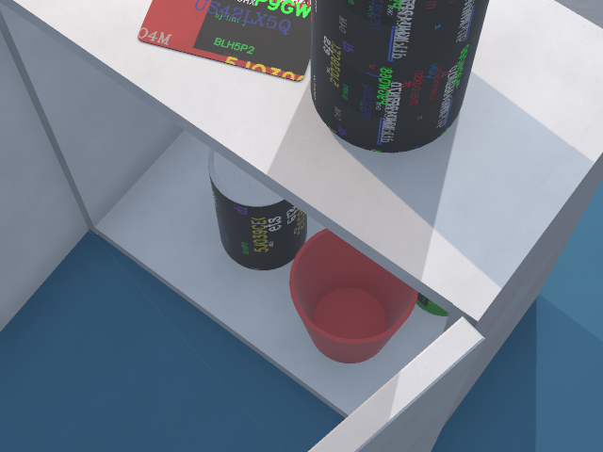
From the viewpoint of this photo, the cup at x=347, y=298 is 807 mm away.
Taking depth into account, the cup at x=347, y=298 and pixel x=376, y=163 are 304 mm apart.
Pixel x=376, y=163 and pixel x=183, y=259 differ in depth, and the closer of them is pixel x=376, y=163.
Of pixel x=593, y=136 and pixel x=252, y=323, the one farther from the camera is pixel x=252, y=323.
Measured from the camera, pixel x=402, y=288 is 754 mm away.
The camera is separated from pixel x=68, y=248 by 833 mm.
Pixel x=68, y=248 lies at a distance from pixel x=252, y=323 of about 154 mm.
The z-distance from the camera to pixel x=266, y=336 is 800 mm.
